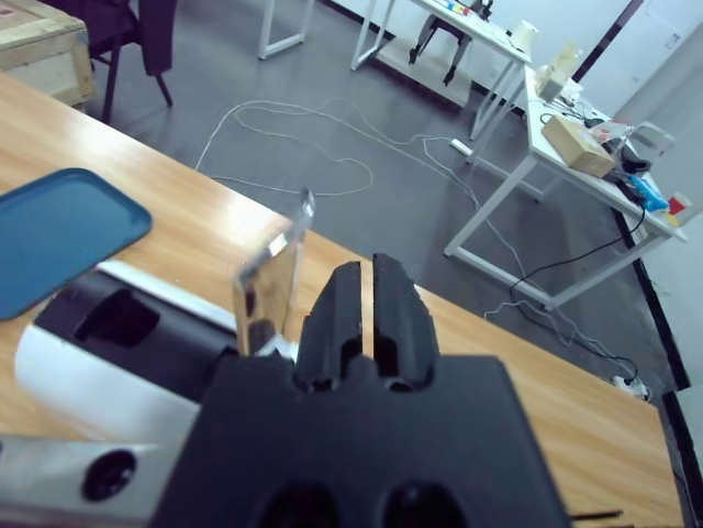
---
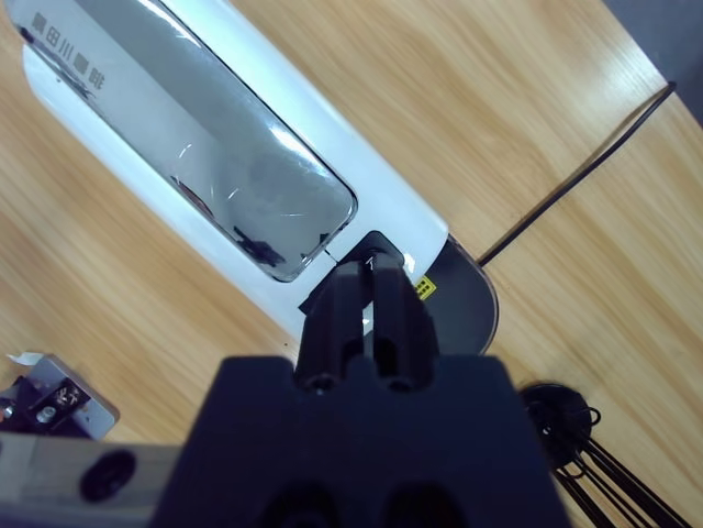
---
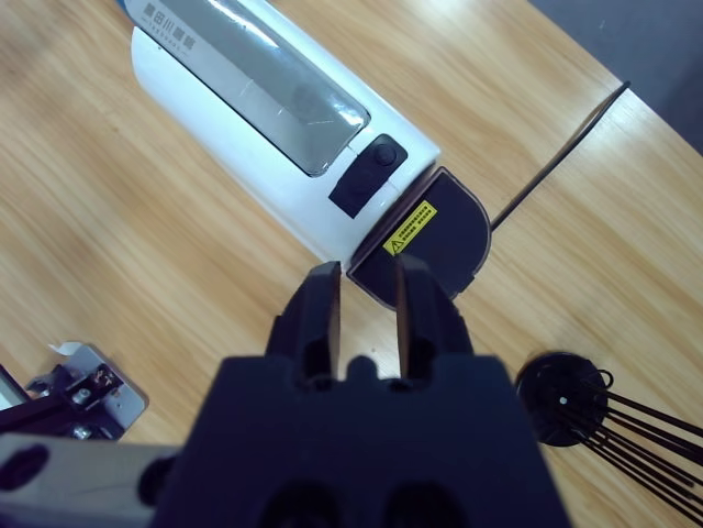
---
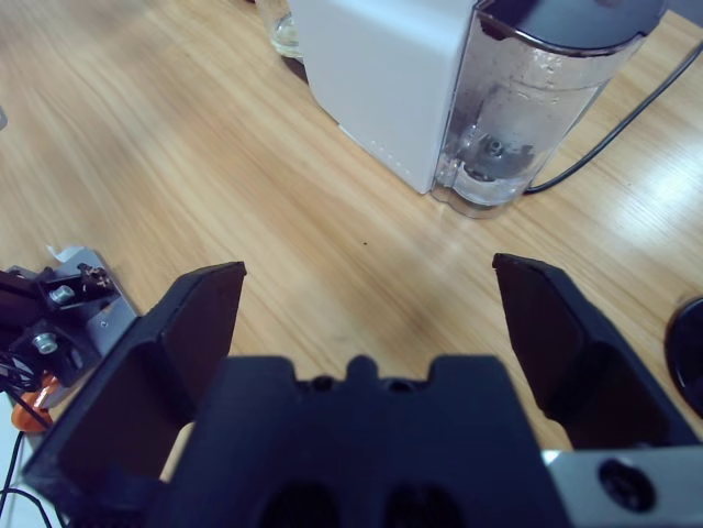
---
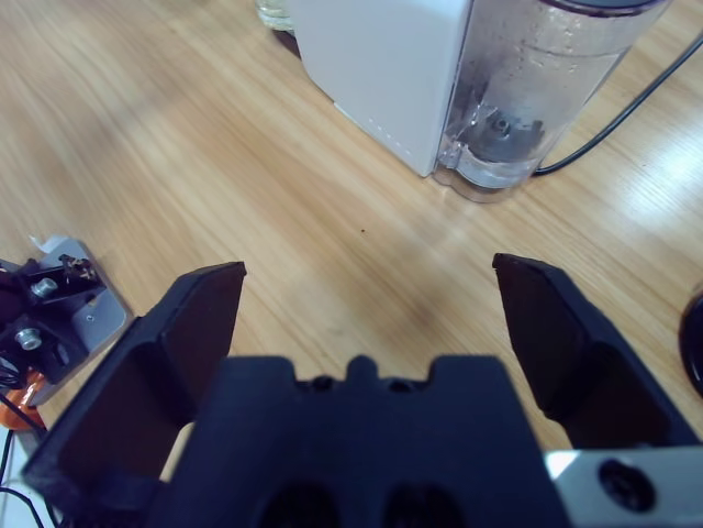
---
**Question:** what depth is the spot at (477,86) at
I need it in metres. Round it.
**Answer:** 0.2 meters or so.

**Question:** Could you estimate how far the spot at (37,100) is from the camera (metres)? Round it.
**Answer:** It's 0.4 meters away.

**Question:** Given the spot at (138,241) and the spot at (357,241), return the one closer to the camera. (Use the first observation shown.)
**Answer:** The spot at (138,241) sits closer.

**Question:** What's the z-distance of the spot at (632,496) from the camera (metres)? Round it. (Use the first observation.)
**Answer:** That's 0.5 meters.

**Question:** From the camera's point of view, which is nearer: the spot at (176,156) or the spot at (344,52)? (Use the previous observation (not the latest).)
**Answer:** That would be the spot at (344,52).

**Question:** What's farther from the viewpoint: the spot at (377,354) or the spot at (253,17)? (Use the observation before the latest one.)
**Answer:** The spot at (253,17).

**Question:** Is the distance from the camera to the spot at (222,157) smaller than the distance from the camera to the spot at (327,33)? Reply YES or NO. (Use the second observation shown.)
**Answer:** YES

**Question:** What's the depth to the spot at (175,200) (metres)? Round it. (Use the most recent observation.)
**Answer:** Roughly 0.3 meters from the viewpoint.

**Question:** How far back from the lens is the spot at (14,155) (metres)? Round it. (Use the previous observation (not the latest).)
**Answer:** It's about 0.4 meters away.

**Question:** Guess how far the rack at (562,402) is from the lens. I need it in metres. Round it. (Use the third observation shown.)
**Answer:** Somewhere near 0.4 meters.

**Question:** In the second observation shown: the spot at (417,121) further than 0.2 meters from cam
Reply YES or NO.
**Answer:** YES

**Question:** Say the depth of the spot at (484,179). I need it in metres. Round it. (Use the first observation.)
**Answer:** The camera is 2.7 meters from the spot at (484,179).

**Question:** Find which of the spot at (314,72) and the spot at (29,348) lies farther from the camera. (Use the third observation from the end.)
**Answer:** That's the spot at (29,348).

